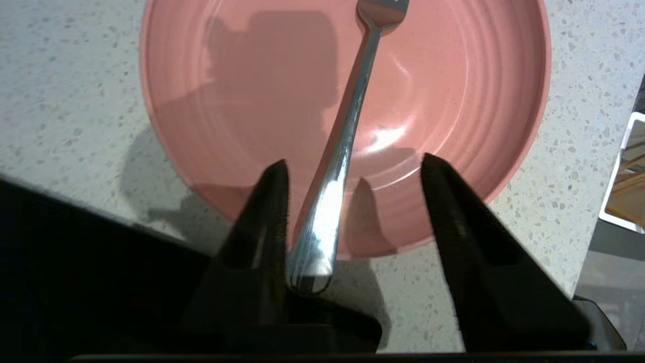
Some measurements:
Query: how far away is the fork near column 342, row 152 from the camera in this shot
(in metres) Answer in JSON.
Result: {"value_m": 0.158}
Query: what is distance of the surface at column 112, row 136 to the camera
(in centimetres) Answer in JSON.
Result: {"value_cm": 17.3}
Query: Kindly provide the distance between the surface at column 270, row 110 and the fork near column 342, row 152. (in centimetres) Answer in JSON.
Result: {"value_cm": 4.4}
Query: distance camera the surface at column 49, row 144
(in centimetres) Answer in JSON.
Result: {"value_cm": 17.0}
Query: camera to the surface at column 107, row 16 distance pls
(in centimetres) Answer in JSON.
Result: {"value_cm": 17.5}
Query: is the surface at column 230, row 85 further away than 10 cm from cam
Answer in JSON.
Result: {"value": true}
